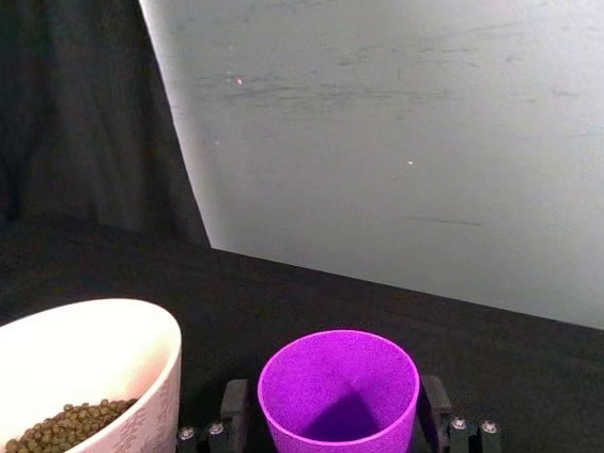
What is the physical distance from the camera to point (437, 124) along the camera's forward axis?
0.604 metres

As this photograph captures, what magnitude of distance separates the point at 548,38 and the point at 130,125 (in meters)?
0.693

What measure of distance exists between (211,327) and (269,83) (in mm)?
506

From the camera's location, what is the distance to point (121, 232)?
0.605 meters

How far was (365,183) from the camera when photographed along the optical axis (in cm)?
70.3

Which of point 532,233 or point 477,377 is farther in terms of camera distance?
point 532,233

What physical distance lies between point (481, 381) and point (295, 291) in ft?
0.591

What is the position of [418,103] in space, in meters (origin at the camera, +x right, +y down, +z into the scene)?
(0.168, -0.178, 0.609)

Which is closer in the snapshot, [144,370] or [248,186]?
[144,370]

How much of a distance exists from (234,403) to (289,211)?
68.0 cm

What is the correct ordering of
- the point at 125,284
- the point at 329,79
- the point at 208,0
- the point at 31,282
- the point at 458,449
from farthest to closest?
the point at 208,0 → the point at 329,79 → the point at 31,282 → the point at 125,284 → the point at 458,449

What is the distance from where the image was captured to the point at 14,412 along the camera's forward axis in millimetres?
240

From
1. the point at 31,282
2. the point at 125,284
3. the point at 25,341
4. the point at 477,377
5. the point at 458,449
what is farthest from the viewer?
the point at 31,282

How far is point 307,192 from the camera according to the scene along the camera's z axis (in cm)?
77.9

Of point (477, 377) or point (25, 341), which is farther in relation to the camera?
point (477, 377)

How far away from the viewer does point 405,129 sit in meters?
0.633

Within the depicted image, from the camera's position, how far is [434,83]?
1.926 ft

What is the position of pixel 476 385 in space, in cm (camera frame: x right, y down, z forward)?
(11.5, 10.4, 27.2)

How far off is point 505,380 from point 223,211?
0.735 metres

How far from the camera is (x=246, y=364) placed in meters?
0.315

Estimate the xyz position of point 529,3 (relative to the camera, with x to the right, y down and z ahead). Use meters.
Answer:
(0.268, -0.263, 0.496)

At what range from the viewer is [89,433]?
24.4cm
